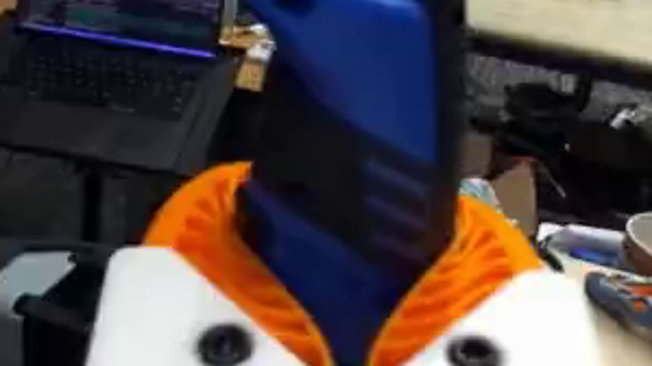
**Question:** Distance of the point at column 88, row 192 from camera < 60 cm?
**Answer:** no

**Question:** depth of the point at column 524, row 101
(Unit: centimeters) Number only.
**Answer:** 260.5

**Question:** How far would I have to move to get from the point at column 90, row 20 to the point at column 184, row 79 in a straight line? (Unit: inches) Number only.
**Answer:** 6.9

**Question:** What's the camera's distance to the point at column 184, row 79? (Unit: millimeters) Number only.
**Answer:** 1090

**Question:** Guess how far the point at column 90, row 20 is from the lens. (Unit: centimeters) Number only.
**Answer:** 113.3

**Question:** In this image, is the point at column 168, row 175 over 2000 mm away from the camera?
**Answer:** no

